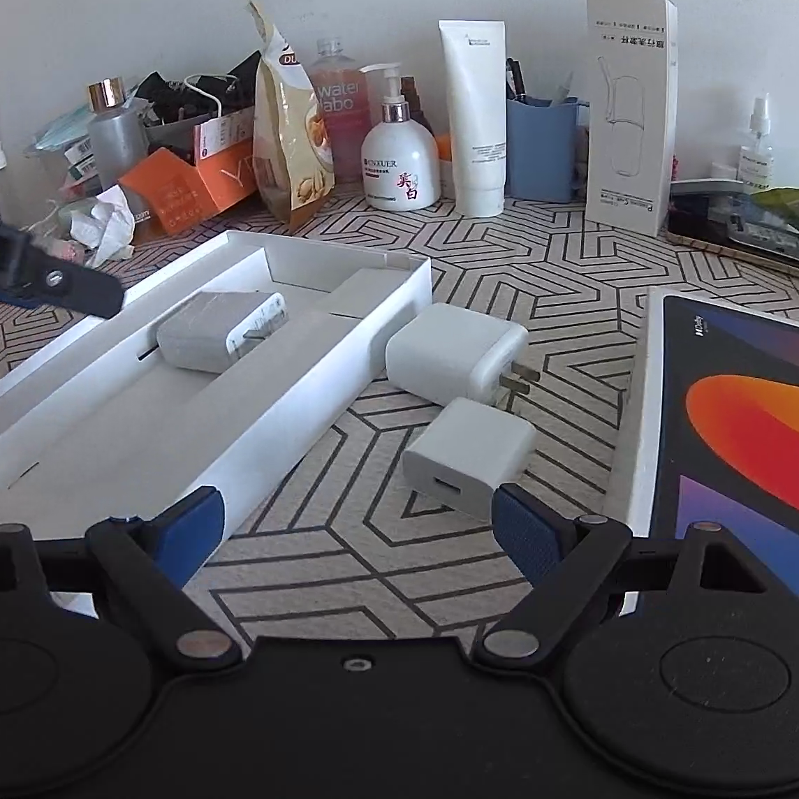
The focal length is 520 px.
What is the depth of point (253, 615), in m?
0.178
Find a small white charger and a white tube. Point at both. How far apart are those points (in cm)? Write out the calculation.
Small white charger: at (452, 353), depth ≈ 24.6 cm
White tube: at (471, 43), depth ≈ 37.8 cm
Gap across the image ≈ 28.3 cm
Depth gap = 37.8 - 24.6 = 13.2 cm
Distance = sqrt(gap across the image^2 + depth gap^2) = sqrt(28.3^2 + 13.2^2) = 31.2 cm
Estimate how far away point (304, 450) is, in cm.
24.3
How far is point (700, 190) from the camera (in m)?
0.397
